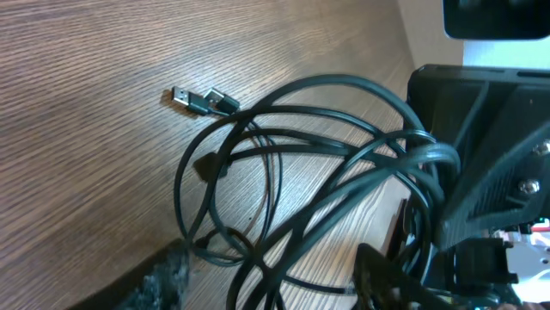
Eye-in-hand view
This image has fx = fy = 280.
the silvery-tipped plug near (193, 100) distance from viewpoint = 21.2 centimetres
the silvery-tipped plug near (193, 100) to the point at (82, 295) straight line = 14.0 centimetres
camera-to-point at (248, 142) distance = 25.9 centimetres
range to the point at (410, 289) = 6.2 centimetres
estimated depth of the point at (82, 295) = 15.1 centimetres
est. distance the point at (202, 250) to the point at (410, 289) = 17.4 centimetres
